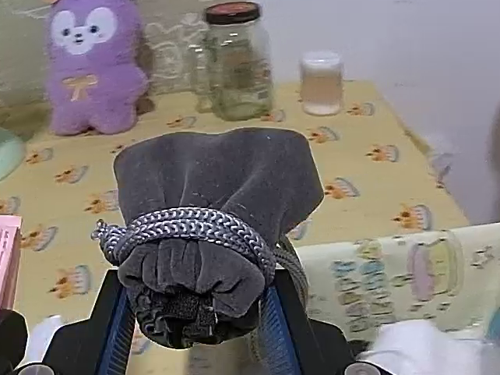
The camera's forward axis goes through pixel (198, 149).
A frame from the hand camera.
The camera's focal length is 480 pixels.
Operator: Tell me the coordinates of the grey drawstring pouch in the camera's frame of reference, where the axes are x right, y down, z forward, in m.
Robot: (-0.001, 0.027, 0.100)
